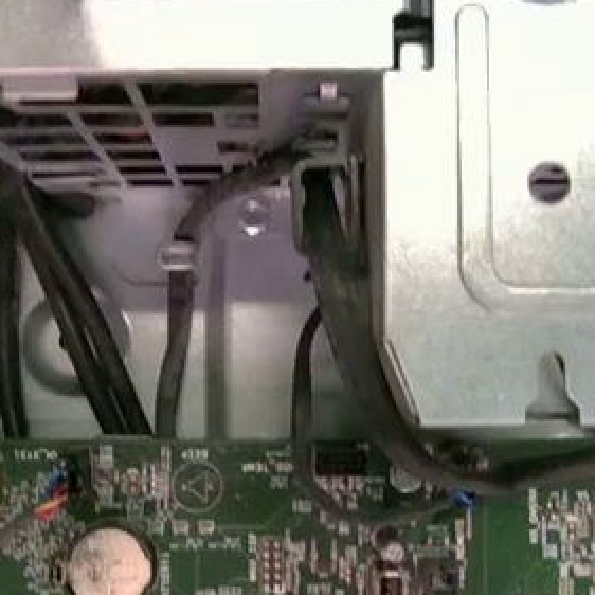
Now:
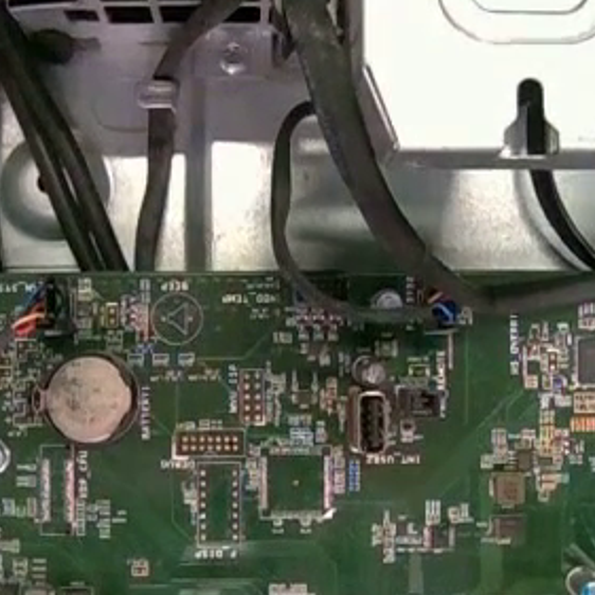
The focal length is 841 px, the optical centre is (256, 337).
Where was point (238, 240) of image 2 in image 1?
[258, 397]
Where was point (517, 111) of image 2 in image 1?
[539, 384]
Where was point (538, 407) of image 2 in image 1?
[557, 576]
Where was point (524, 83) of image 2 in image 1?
[546, 357]
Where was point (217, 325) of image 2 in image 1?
[236, 493]
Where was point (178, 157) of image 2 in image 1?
[198, 313]
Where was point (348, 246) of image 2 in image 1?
hidden
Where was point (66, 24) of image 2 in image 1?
[88, 188]
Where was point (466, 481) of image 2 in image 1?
out of view
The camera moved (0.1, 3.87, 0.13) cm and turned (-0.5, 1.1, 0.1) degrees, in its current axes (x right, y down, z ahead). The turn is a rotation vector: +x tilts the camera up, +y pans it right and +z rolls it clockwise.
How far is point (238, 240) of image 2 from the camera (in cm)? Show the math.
Match in image 1: (258, 397)
Lens distortion: small
With the camera's turn undone = (258, 397) rotated by (0.5, -1.1, -0.1) degrees = (242, 390)
Disparity in y = 390 − 240 = 150 px
Pixels from centre = 390 − 337 = 53 px
Depth = (focal length × move down − pixels from centre × move ahead) / disparity = (841 × 3.87 − 53 × 0.13) / 150 = (3254.67 − 6.89) / 150 = 3247.78 / 150 = 21.7 cm
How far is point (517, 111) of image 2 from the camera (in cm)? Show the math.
Match in image 1: (539, 384)
Lens distortion: small
With the camera's turn undone = (539, 384) rotated by (0.5, -1.1, -0.1) degrees = (521, 376)
Disparity in y = 376 − 111 = 265 px
Pixels from centre = 376 − 337 = 39 px
Depth = (focal length × move down − pixels from centre × move ahead) / disparity = (841 × 3.87 − 39 × 0.13) / 265 = (3254.67 − 5.07) / 265 = 3249.6 / 265 = 12.3 cm
